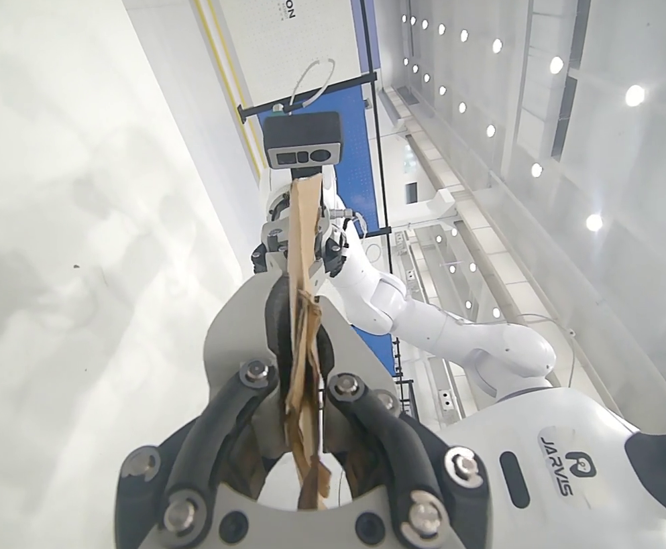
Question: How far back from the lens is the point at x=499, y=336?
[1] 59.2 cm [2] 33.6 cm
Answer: [1]

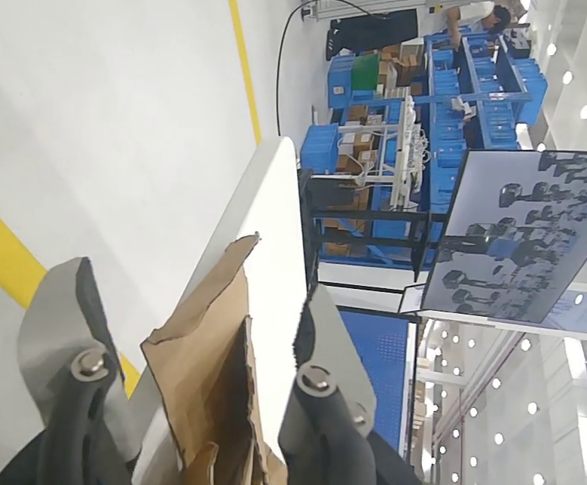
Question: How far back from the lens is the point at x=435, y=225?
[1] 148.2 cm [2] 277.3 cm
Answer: [2]

